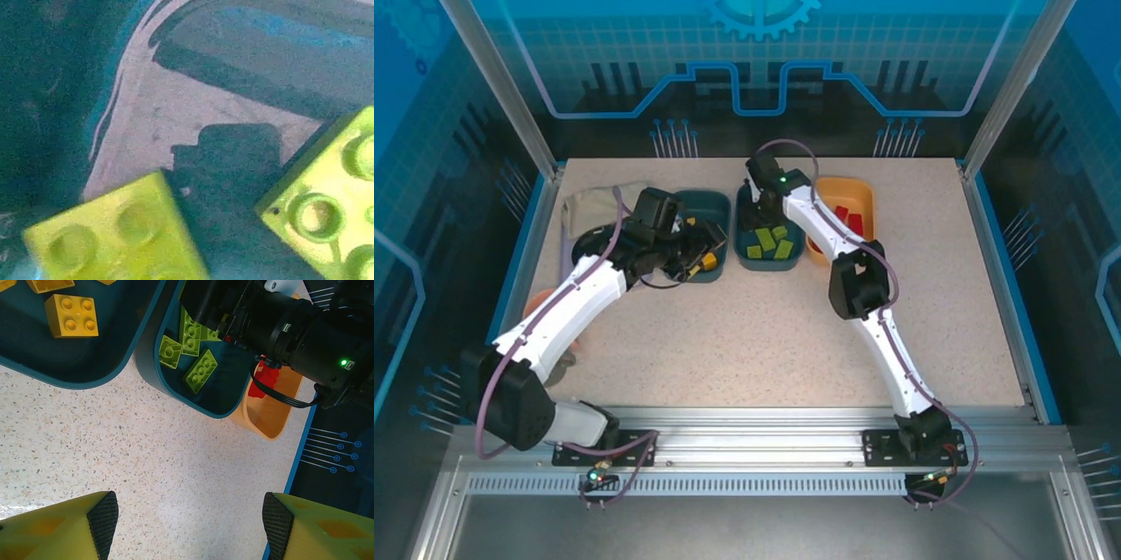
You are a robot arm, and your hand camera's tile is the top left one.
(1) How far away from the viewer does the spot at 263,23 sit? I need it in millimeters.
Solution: Approximately 119 mm
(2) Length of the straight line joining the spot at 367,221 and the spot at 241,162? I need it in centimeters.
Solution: Approximately 3.2 cm
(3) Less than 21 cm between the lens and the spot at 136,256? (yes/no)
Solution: Yes
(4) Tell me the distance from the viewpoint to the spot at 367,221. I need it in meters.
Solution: Approximately 0.098 m
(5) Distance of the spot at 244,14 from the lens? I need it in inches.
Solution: Approximately 4.7 in
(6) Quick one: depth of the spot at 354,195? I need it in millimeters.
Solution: Approximately 99 mm
